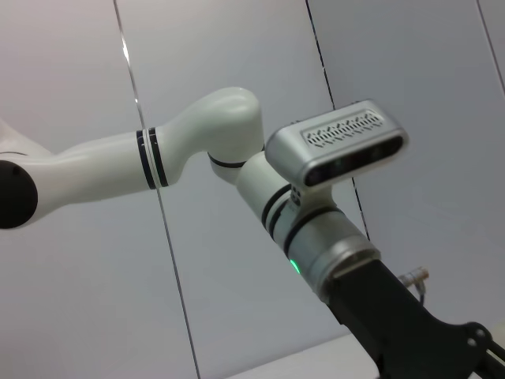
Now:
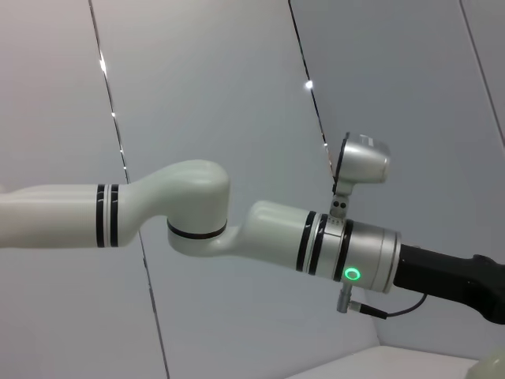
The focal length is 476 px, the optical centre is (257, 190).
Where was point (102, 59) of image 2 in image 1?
[124, 47]
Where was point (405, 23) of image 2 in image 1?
[421, 12]
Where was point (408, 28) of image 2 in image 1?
[423, 16]
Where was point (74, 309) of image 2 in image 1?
[101, 285]
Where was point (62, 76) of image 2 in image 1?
[87, 62]
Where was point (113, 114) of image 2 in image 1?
[136, 99]
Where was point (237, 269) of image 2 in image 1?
[253, 249]
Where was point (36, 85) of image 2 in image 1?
[63, 71]
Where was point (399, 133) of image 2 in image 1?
[412, 119]
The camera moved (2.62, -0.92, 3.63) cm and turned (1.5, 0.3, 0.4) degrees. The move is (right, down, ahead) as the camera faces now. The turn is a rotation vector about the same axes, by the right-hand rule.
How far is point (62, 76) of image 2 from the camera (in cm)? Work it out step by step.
Match in image 1: (87, 62)
Lens distortion: small
Corrected for the turn = (87, 62) rotated by (-1.5, -0.3, -0.4) degrees = (84, 76)
Parallax in x = 84 − 62 = 22 px
Pixels from centre = 84 − 257 = -173 px
Depth = (focal length × move right − pixels from centre × move ahead) ÷ parallax = (476 × 2.62 − (-173) × 3.63) ÷ 22 = (1247.12 − (-627.99)) ÷ 22 = 1875.11 ÷ 22 = 85.2 cm
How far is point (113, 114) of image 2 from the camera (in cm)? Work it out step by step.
Match in image 1: (136, 99)
Lens distortion: small
Corrected for the turn = (136, 99) rotated by (-1.5, -0.3, -0.4) degrees = (133, 113)
Parallax in x = 133 − 113 = 20 px
Pixels from centre = 133 − 257 = -124 px
Depth = (focal length × move right − pixels from centre × move ahead) ÷ parallax = (476 × 2.62 − (-124) × 3.63) ÷ 20 = (1247.12 − (-450.12)) ÷ 20 = 1697.24 ÷ 20 = 84.9 cm
